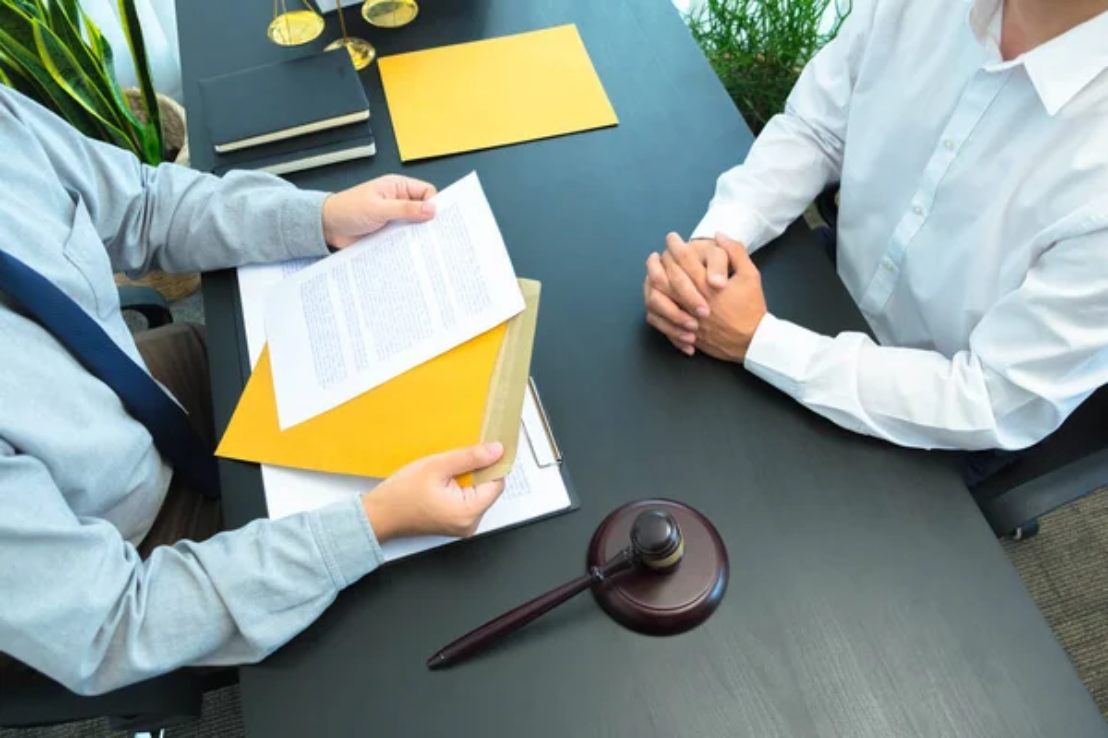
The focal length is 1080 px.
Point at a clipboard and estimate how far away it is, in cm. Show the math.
Position in the image: (532, 440)
Endpoints: (383, 565), (556, 445)
Size in pixels = √((556 - 383)² + (565 - 445)²) = 211 px
True size ≈ 20.2 cm
Distance = focal length × true size / size in pixels = 1080 × 20.2 / 211 = 103.4 cm
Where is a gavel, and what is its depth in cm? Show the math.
Position in the image: (639, 554)
Endpoints: (427, 666), (680, 528)
Size in pixels = √((680 - 427)² + (666 - 528)²) = 288 px
True size ≈ 24.1 cm
Distance = focal length × true size / size in pixels = 1080 × 24.1 / 288 = 90.4 cm
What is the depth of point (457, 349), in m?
1.051
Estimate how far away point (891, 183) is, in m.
1.244
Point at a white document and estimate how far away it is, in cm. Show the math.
Position in the image: (506, 511)
Endpoints: (266, 497), (566, 493)
Size in pixels = √((566 - 266)² + (497 - 493)²) = 300 px
True size ≈ 27.8 cm
Distance = focal length × true size / size in pixels = 1080 × 27.8 / 300 = 100.1 cm
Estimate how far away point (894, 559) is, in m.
0.963
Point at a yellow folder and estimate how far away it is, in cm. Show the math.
Position in the image: (397, 410)
Endpoints: (216, 454), (527, 373)
Size in pixels = √((527 - 216)² + (454 - 373)²) = 321 px
True size ≈ 30.5 cm
Distance = focal length × true size / size in pixels = 1080 × 30.5 / 321 = 102.6 cm
